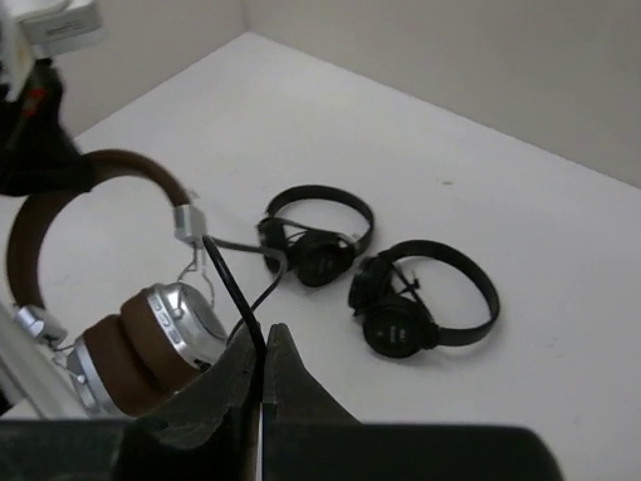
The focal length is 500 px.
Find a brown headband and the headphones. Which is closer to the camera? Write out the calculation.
Brown headband: at (38, 212), depth ~ 38.4 cm
Headphones: at (401, 328), depth ~ 52.3 cm
Depths: 38.4 < 52.3
Answer: brown headband
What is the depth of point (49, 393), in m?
0.58
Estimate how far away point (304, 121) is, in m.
0.82
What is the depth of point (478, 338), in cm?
52.7
